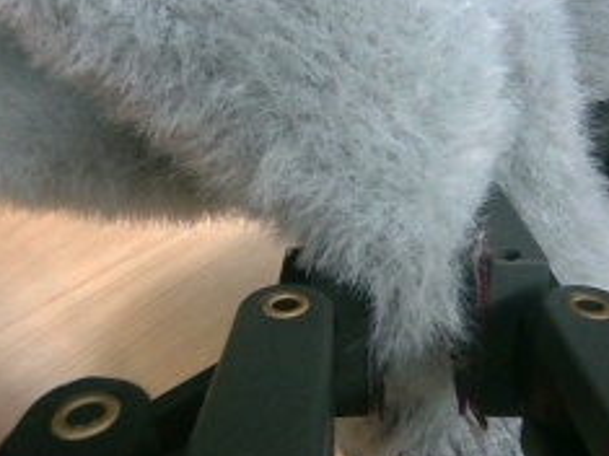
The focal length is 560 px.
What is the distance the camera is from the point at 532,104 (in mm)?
92

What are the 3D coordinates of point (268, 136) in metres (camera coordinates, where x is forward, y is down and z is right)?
(0.081, -0.013, -0.005)

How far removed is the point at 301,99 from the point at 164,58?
19 millimetres

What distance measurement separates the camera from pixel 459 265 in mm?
87

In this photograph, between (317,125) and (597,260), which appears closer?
(317,125)

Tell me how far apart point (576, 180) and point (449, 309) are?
3.4 cm

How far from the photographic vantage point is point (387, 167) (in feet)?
0.27

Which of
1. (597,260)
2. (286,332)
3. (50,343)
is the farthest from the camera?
(50,343)

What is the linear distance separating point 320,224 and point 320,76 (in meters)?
0.02

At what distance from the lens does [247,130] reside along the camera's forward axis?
81 mm

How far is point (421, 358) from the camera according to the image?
8.8 cm

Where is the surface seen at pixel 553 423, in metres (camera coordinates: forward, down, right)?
(0.069, 0.025, 0.031)

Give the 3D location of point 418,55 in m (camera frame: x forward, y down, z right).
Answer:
(0.082, -0.026, 0.017)

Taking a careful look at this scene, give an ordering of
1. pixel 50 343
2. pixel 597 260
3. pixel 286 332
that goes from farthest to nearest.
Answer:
pixel 50 343
pixel 597 260
pixel 286 332

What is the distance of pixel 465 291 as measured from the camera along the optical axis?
8.7cm

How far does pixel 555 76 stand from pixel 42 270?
229 millimetres

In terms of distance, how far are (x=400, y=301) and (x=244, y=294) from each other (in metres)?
0.19

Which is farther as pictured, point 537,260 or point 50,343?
point 50,343

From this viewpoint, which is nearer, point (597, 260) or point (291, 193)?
point (291, 193)

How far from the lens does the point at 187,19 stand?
0.250 ft

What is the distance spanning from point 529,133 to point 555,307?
36 millimetres

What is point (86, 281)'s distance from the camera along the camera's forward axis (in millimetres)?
256

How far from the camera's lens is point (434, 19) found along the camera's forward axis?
8.4 centimetres
